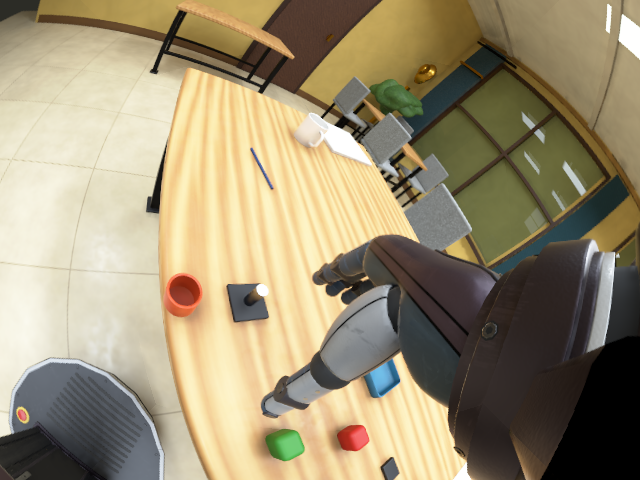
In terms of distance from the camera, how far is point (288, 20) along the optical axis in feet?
7.560

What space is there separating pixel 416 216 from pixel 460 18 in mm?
4259

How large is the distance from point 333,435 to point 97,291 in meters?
1.009

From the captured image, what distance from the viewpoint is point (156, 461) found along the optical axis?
0.365m

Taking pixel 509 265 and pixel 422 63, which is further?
pixel 422 63

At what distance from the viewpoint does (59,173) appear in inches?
27.54

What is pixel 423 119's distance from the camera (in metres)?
3.895

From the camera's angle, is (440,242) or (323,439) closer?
(323,439)

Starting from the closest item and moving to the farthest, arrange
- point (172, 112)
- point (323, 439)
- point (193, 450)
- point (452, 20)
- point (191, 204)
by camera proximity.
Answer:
point (323, 439) < point (191, 204) < point (193, 450) < point (172, 112) < point (452, 20)

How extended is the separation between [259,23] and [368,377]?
3.787m

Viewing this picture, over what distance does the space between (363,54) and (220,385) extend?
14.475 feet

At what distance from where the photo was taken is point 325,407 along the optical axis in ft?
1.094

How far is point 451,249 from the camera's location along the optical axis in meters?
3.631

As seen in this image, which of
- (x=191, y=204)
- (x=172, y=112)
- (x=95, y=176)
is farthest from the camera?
(x=172, y=112)

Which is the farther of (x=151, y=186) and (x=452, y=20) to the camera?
(x=452, y=20)

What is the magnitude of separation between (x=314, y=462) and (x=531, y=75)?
17.443 feet

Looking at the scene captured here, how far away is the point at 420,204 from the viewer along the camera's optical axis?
186.2 centimetres

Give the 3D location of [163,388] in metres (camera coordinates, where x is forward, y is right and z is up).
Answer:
(0.679, -0.606, -0.575)

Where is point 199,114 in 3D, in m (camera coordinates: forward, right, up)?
(0.523, -0.316, 0.329)

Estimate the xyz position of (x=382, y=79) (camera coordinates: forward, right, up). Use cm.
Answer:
(367.7, 114.5, 294.1)

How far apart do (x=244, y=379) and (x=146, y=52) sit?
321.7cm

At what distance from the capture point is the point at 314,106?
3755mm

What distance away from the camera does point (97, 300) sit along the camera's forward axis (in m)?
0.665
